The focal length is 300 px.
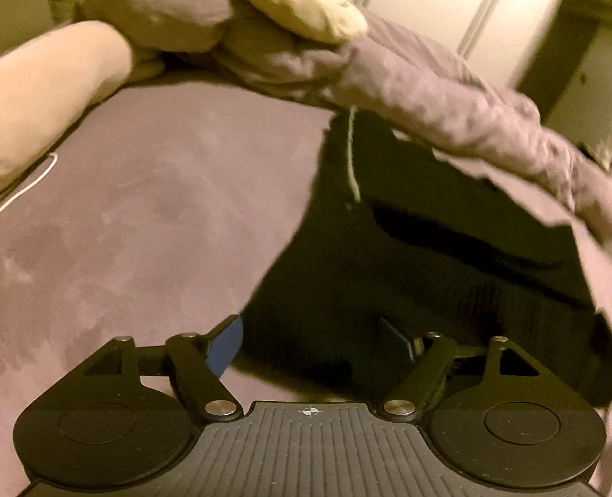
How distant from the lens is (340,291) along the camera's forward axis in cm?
22.6

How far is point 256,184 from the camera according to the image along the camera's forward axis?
0.308m

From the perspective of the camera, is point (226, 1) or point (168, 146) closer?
point (168, 146)

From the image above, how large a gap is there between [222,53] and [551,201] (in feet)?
2.900

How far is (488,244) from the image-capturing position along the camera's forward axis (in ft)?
1.036

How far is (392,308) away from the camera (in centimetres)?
23.0

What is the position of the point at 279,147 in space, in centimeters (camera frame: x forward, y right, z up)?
(36.9, -3.4, 12.8)

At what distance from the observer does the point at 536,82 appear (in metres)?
2.432

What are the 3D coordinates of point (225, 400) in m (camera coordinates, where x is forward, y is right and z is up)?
(0.064, -0.020, -0.037)

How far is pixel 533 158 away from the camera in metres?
0.583

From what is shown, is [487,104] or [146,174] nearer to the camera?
[146,174]

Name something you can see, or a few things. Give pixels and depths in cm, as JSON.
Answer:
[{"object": "mauve bed", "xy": [146, 206], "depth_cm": 24.2}, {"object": "black knitted garment", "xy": [410, 271], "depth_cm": 26.8}]

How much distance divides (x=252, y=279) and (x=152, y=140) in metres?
0.217

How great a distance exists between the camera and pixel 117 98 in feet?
1.134

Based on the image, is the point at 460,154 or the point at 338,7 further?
the point at 460,154

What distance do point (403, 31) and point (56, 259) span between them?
3.129 ft

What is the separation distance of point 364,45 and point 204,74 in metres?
0.300

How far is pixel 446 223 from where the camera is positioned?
0.300 m
